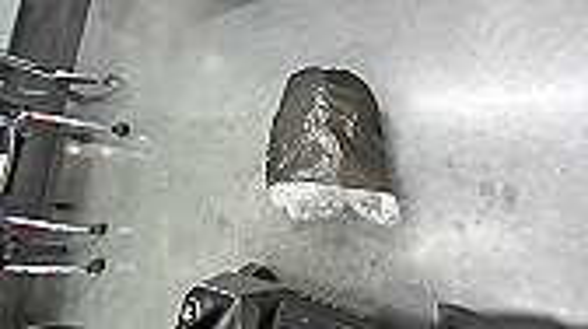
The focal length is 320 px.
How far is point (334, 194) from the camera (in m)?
0.676
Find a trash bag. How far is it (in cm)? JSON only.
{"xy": [327, 173], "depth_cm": 65.1}
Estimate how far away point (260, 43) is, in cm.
115.6
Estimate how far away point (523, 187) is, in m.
0.631
